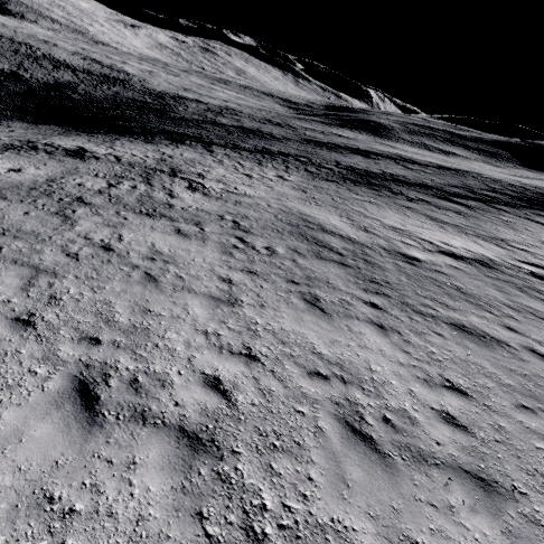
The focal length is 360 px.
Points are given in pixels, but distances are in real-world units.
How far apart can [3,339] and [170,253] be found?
17.8 feet

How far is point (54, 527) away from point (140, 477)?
37.0 inches

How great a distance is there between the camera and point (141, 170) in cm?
2267

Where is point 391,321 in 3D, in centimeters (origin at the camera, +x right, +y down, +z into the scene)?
(306, 129, 947)

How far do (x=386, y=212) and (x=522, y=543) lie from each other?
21299 mm

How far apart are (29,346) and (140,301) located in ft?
7.88

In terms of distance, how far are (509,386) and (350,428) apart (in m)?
4.36

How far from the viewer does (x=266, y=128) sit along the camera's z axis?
61.1 m

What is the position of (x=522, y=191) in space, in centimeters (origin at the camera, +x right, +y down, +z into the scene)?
(2584, -831, 3900)

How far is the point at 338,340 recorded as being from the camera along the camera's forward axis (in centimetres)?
800

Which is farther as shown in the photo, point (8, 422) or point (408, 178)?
point (408, 178)

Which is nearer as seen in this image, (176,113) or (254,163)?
(254,163)

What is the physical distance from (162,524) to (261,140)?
49.8 metres

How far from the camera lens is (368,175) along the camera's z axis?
3589 centimetres

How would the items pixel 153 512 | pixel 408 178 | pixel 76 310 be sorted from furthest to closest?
pixel 408 178 → pixel 76 310 → pixel 153 512

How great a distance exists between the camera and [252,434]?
5.08m

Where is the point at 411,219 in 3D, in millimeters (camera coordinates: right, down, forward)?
(8737, -3294, 23284)

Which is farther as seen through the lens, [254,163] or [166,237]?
[254,163]

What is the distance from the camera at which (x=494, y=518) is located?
15.7 ft

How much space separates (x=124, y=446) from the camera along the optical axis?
4447 mm

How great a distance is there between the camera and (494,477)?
17.8ft

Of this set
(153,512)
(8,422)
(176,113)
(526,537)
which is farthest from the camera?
(176,113)

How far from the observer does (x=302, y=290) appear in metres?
10.1
